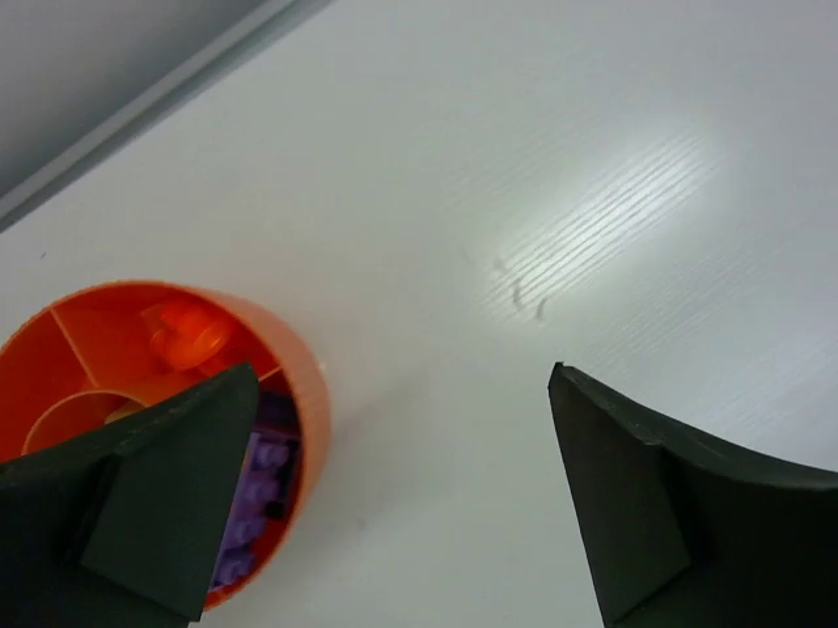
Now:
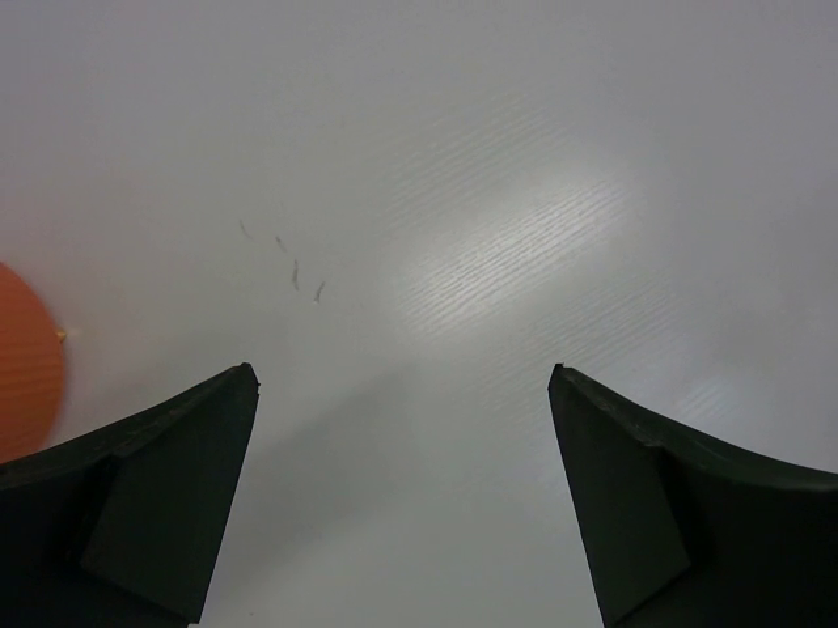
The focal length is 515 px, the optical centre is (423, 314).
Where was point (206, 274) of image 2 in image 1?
[435, 301]
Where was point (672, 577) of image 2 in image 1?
on the gripper
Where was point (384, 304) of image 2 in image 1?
[605, 313]
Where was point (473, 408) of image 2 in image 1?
[702, 409]
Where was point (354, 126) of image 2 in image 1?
[558, 142]
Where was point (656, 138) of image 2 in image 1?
out of view
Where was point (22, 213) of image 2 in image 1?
[270, 264]
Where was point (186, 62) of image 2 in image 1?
[395, 102]
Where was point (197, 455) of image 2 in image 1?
on the gripper
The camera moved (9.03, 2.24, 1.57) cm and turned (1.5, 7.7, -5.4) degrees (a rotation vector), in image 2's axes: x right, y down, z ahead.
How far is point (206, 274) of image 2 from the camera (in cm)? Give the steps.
In image 1: (435, 301)
Lens distortion: small
Without the rotation = (435, 301) rotated by (-1.5, -7.7, 5.4) degrees = (366, 312)
Disparity in x = 366 - 206 = 160 px
Pixels from centre = 366 - 423 = -57 px
Depth = (focal length * move right - pixels from centre * move ahead) / disparity = (515 * 9.03 - (-57) * 1.57) / 160 = (4650.45 - (-89.49)) / 160 = 4739.94 / 160 = 29.6 cm
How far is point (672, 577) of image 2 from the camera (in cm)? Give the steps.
In image 1: it moves with the camera, so can't triangulate
Estimated depth ~ 7.8 cm
